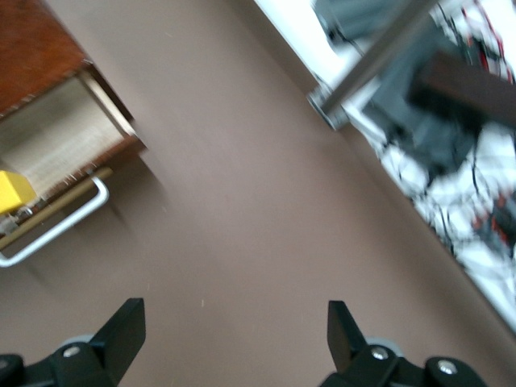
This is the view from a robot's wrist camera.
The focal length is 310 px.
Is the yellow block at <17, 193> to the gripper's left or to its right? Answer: left
